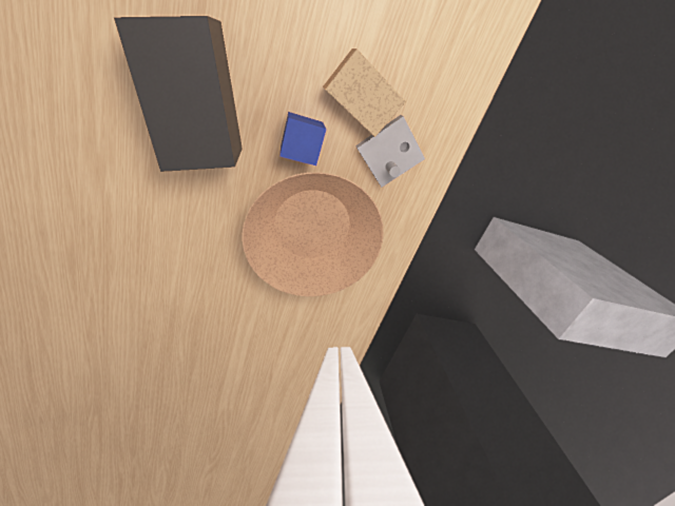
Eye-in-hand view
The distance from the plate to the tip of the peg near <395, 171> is 2 centimetres.
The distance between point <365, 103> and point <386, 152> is 7 centimetres.
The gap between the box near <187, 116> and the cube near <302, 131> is 4 centimetres.
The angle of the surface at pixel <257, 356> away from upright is 90°.
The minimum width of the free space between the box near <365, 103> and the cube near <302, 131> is 3 centimetres.
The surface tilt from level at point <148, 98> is 0°.
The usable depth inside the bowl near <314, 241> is 4 centimetres.
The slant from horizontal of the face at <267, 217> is 48°.
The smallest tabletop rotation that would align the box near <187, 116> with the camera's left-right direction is 89°.
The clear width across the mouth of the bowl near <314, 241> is 17 centimetres.
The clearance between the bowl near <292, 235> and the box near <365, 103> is 6 centimetres.
